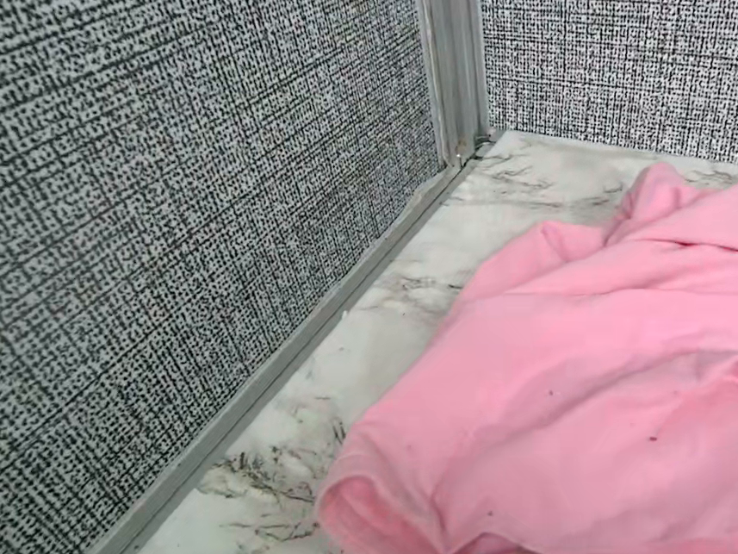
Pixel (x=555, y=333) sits twenty-six centimetres from the camera.
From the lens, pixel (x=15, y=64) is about twenty-eight centimetres away.
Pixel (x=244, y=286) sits forty-one centimetres from the camera.
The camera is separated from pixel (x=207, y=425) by forty centimetres.
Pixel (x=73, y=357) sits thirty-three centimetres from the camera.
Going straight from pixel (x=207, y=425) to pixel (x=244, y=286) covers eight centimetres.
